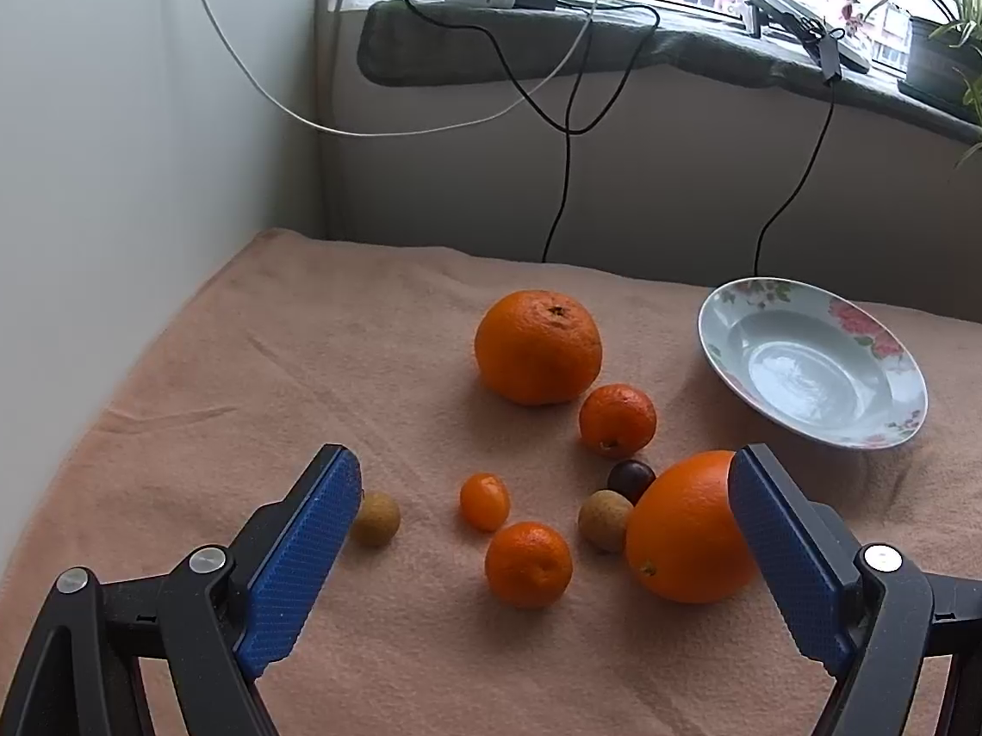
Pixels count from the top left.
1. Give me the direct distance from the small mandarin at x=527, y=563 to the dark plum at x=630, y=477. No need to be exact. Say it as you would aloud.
Three inches
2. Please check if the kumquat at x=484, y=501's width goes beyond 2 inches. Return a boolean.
False
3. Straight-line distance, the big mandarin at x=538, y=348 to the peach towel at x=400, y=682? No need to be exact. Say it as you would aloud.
Seven inches
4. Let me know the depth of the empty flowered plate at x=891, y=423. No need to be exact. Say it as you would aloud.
Eleven inches
